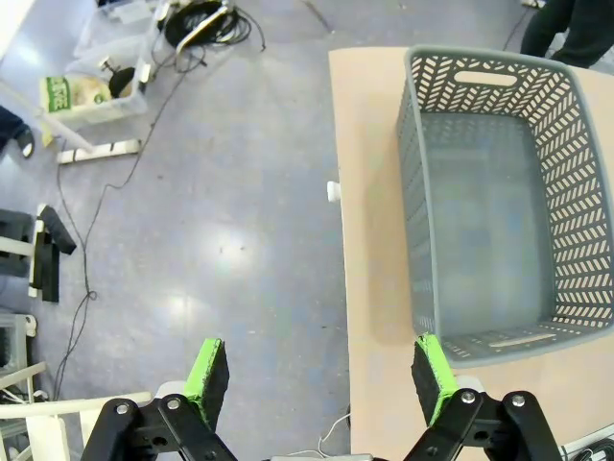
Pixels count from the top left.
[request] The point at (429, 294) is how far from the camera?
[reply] 0.277 meters
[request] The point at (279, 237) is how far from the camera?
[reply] 1.285 meters
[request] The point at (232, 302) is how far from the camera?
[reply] 1.258 meters
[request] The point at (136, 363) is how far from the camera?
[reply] 1.244 meters
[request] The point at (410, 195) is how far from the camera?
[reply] 0.359 meters
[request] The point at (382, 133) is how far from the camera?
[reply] 0.420 meters
